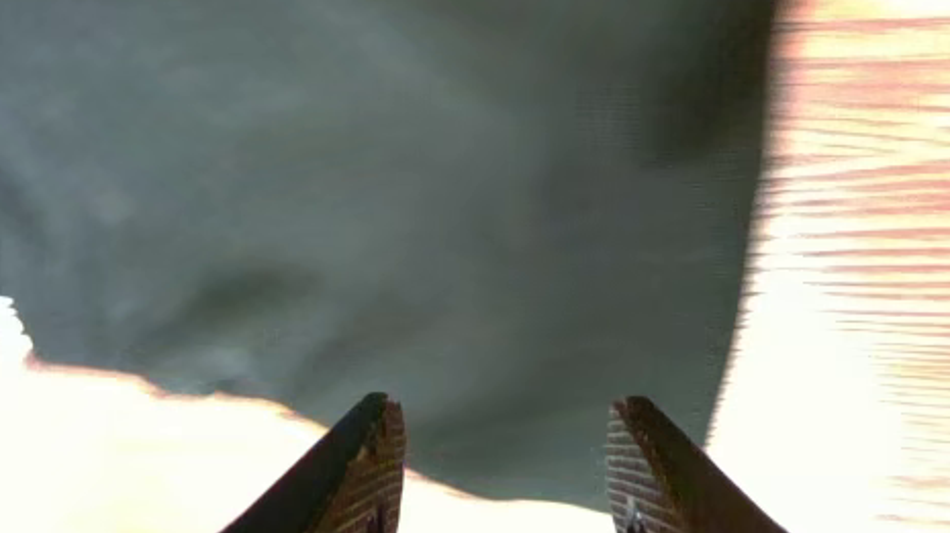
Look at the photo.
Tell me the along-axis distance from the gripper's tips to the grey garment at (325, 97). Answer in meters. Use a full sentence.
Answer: The along-axis distance from the fingertips to the grey garment works out to 0.088 meters.
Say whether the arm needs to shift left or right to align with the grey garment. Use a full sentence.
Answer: The lateral correction needed for the grey garment is to the left.
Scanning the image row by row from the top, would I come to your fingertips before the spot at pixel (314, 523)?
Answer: Yes.
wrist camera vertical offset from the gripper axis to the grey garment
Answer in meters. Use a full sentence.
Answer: In the gripper frame, the grey garment's up/down displacement from the approach line is 0.023 meters up.
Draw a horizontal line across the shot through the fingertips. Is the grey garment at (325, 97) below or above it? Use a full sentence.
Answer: In the shot, the grey garment at (325, 97) is above the fingertips.
